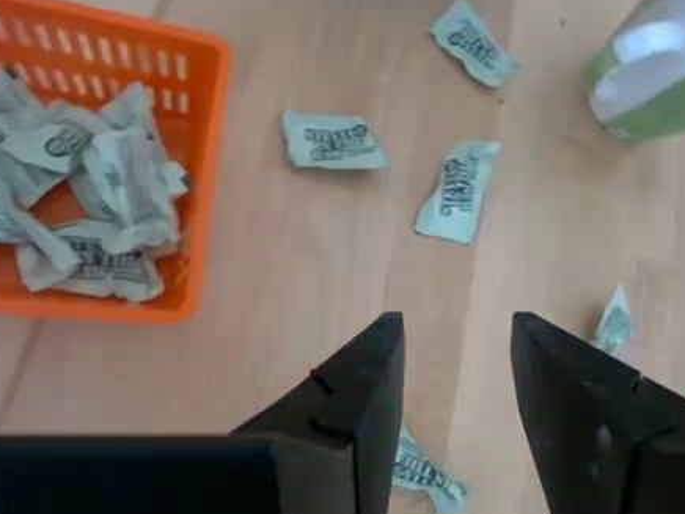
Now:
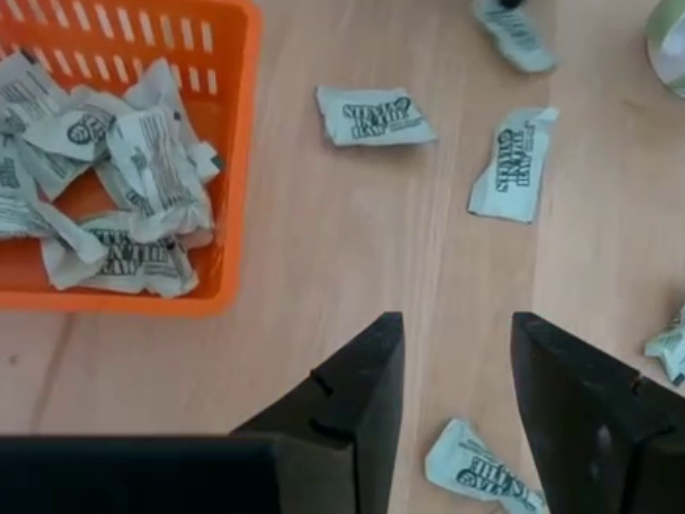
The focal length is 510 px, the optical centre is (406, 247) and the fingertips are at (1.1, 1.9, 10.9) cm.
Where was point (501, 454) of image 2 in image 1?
[428, 450]
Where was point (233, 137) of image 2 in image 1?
[202, 160]
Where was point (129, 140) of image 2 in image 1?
[104, 158]
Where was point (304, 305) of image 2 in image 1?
[260, 313]
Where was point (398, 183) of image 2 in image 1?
[351, 203]
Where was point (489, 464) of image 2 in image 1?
[417, 458]
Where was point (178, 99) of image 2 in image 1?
[151, 118]
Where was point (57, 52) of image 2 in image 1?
[37, 69]
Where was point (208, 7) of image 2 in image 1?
[183, 43]
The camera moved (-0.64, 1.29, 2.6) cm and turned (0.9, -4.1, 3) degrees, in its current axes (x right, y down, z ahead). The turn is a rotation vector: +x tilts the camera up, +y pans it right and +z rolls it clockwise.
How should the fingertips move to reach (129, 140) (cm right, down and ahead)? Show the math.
Match in image 1: (104, 158)
Lens distortion: small
With the camera's turn undone = (104, 158) rotated by (-0.9, 4.1, -3) degrees = (148, 184)
Disparity in y = 184 − 140 = 44 px
Pixels from centre = 184 − 247 = -63 px
Depth = (focal length × move down − pixels from centre × move ahead) ÷ disparity = (510 × 1.29 − (-63) × 2.6) ÷ 44 = (657.9 − (-163.8)) ÷ 44 = 821.7 ÷ 44 = 18.7 cm
Right of the camera = (x − centre x) × depth ÷ focal length = (129 − 406) × 18.7 ÷ 510 = -10.2 cm
Down from the camera = (y − centre y) × depth ÷ focal length = (140 − 247) × 18.7 ÷ 510 = -3.9 cm
From the fingertips = (right, down, depth) − fingertips = (-10.2, -3.9, 18.7) − (1.1, 1.9, 10.9) = (-11.3, -5.8, 7.8) cm
If I closed now, would that point be between the fingertips? no
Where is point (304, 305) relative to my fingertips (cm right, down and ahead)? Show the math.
Match in image 1: (260, 313)
Lens distortion: small
With the camera's turn undone = (260, 313) rotated by (-0.9, 4.1, -3) degrees = (302, 326)
Disparity in y = 326 − 305 = 21 px
Pixels from centre = 326 − 247 = 79 px
Depth = (focal length × move down − pixels from centre × move ahead) ÷ disparity = (510 × 1.29 − 79 × 2.6) ÷ 21 = (657.9 − 205.4) ÷ 21 = 452.5 ÷ 21 = 21.5 cm
Right of the camera = (x − centre x) × depth ÷ focal length = (304 − 406) × 21.5 ÷ 510 = -4.3 cm
Down from the camera = (y − centre y) × depth ÷ focal length = (305 − 247) × 21.5 ÷ 510 = 2.4 cm
From the fingertips = (right, down, depth) − fingertips = (-4.3, 2.4, 21.5) − (1.1, 1.9, 10.9) = (-5.4, 0.5, 10.6) cm
If I closed now, would that point be between the fingertips? no
